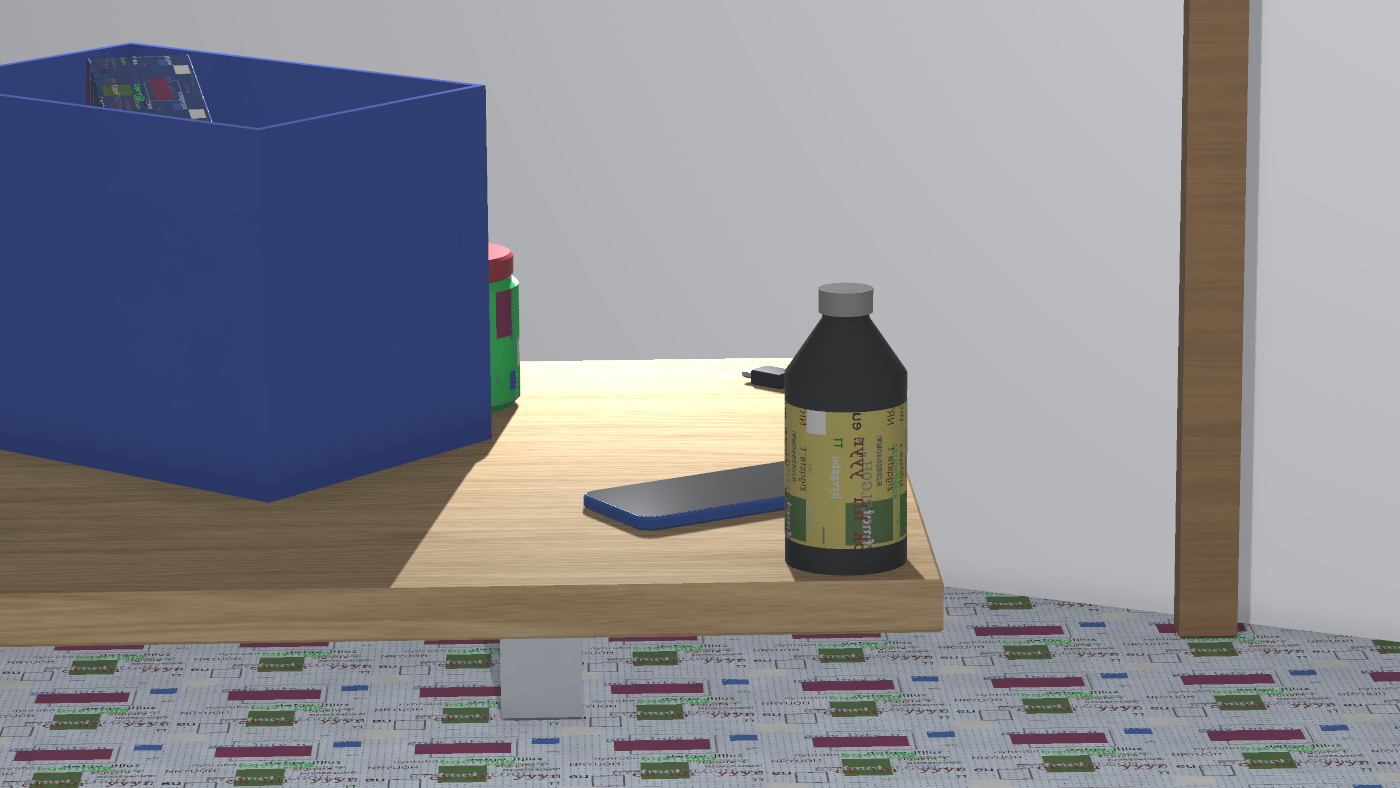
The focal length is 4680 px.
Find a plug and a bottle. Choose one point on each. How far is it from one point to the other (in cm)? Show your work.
Plug: at (766, 376), depth: about 301.2 cm
Bottle: at (845, 443), depth: about 254.3 cm
Offset across the image: about 5.3 cm
Depth offset = 301.2 - 254.3 = 46.9 cm
Distance = sqrt(offset across the image^2 + depth offset^2) = sqrt(5.3^2 + 46.9^2) = 47.2 cm
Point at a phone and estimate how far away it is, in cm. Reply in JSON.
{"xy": [693, 498], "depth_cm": 269.7}
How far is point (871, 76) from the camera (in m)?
5.781
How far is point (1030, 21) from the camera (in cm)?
567.0
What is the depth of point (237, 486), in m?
2.741
